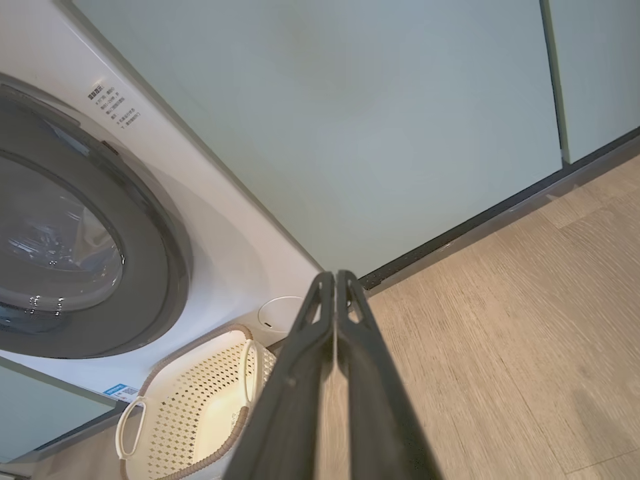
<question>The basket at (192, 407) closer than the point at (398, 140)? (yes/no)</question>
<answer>no</answer>
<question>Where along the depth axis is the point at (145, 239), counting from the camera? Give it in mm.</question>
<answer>426 mm</answer>
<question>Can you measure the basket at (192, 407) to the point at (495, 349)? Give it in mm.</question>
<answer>598 mm</answer>
